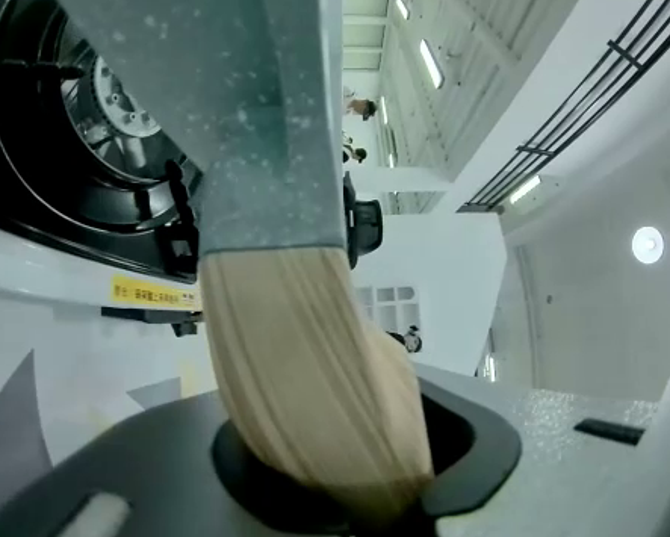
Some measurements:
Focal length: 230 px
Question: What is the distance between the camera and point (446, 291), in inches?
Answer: 126.7 inches.

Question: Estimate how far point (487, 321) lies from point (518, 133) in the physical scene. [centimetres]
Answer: 282.3 centimetres.

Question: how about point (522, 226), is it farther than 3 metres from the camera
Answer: Yep.

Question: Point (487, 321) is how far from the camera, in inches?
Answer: 125.4 inches.

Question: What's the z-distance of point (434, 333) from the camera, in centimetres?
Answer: 311.2 centimetres.

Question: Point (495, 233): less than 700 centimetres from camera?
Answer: Yep.

